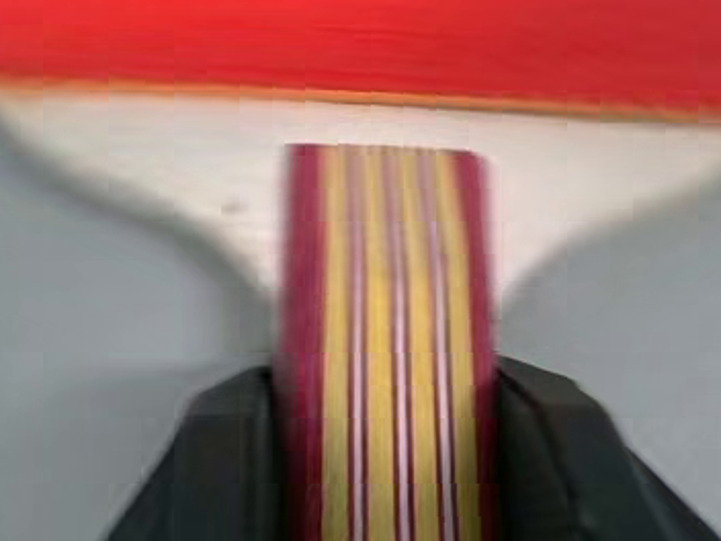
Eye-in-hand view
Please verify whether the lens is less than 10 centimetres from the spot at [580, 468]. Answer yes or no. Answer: yes
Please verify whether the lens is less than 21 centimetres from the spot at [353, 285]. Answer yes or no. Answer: yes
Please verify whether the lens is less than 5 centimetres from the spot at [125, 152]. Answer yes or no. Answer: no
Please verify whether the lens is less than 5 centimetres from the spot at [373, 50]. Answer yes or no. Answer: no
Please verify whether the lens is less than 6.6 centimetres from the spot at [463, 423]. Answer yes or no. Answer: no
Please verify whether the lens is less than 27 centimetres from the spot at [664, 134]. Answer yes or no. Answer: yes
